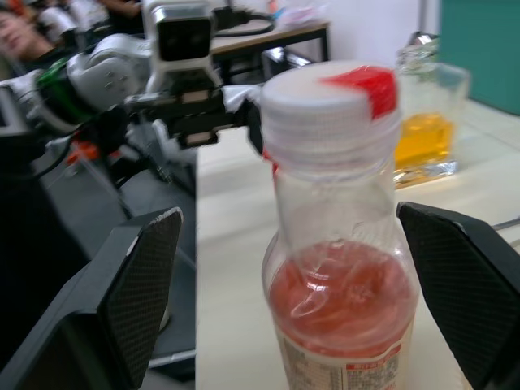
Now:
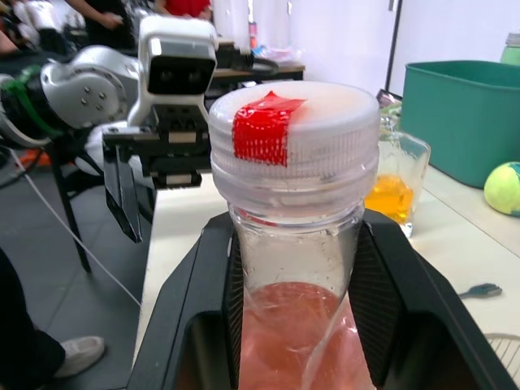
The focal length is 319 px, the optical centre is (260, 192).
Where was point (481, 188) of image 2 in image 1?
out of view
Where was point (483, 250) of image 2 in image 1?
out of view
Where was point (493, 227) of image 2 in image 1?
out of view
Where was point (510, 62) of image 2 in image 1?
out of view
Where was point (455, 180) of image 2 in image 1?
[502, 113]
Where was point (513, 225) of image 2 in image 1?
out of view
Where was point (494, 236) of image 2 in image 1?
out of view
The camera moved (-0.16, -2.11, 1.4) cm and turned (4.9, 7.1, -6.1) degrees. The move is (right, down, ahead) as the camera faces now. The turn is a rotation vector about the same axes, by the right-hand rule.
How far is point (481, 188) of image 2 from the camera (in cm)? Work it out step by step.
Match in image 1: out of view, so can't triangulate
Estimated depth: about 46.7 cm
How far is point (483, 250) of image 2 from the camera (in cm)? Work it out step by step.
Match in image 1: out of view, so can't triangulate
Estimated depth: about 35.2 cm
